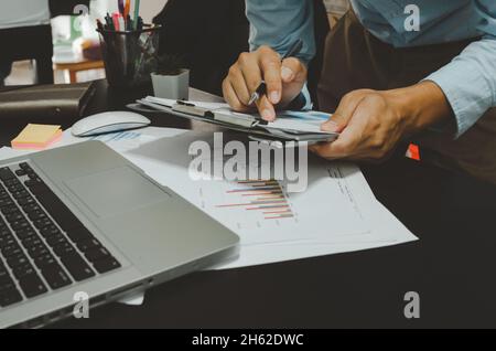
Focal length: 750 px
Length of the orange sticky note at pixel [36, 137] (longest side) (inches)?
2.7
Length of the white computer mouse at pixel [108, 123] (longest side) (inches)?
4.3
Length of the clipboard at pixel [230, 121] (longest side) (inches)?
9.7
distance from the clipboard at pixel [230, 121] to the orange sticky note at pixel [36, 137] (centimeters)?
29.8
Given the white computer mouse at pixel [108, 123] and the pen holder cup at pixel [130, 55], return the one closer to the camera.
white computer mouse
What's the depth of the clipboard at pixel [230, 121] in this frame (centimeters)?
87.7
